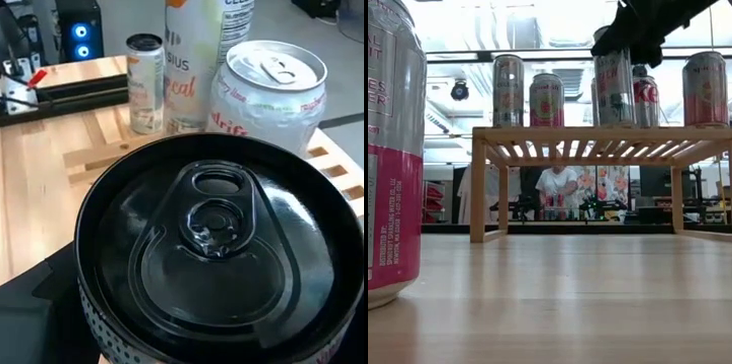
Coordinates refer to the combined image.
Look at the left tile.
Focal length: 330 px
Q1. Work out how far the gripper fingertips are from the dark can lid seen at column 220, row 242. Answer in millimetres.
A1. 37

